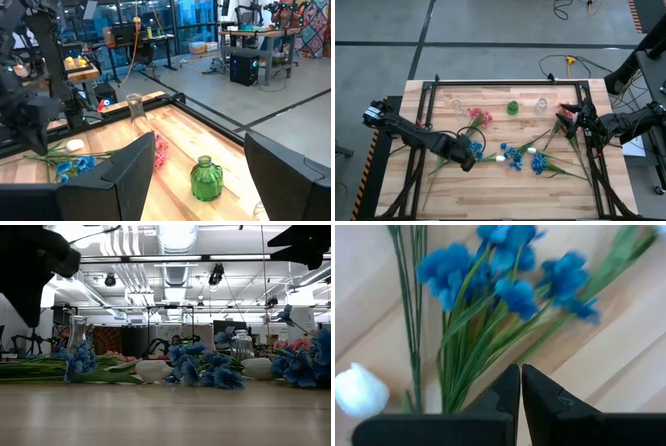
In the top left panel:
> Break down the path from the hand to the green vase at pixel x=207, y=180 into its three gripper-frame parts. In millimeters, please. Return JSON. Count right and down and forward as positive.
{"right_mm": 28, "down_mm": 200, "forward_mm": 205}
